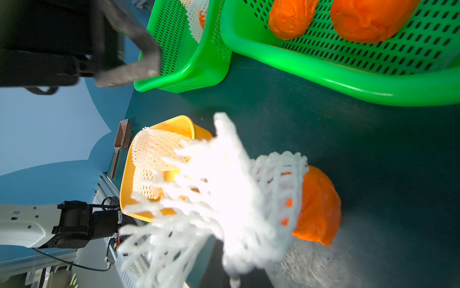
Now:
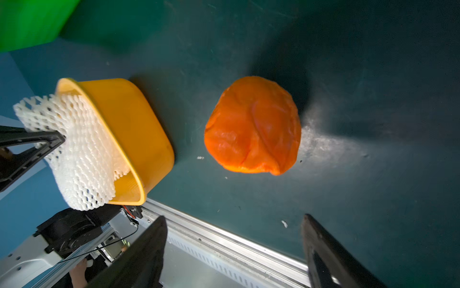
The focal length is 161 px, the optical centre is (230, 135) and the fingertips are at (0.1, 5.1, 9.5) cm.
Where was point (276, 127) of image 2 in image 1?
[330, 200]
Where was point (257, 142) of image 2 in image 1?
[317, 202]
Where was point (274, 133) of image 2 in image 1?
[328, 202]
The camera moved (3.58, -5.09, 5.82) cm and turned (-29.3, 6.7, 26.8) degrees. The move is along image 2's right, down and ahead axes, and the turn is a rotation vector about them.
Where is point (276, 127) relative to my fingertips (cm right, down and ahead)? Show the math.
In image 1: (330, 200)
Lens distortion: small, but non-square pixels can throw off triangulation
Depth ≈ 9.2 cm
Right of the camera = (x - centre x) · depth / focal length = (276 - 230) · 9.2 / 161 = 2.6 cm
Down from the camera = (y - centre y) · depth / focal length = (127 - 135) · 9.2 / 161 = -0.5 cm
From the fingertips = (right, down, depth) - fingertips = (2.6, -0.5, 9.2) - (0.1, 5.1, 9.5) = (2.5, -5.6, -0.3) cm
Would closing now pinch that exact spot? no
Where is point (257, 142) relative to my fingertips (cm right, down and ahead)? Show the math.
In image 1: (317, 202)
Lens distortion: small, but non-square pixels can throw off triangulation
Depth ≈ 9.1 cm
Right of the camera = (x - centre x) · depth / focal length = (257 - 230) · 9.1 / 161 = 1.5 cm
Down from the camera = (y - centre y) · depth / focal length = (142 - 135) · 9.1 / 161 = 0.4 cm
From the fingertips = (right, down, depth) - fingertips = (1.5, 0.4, 9.1) - (0.1, 5.1, 9.5) = (1.4, -4.7, -0.4) cm
Would closing now pinch that exact spot? no
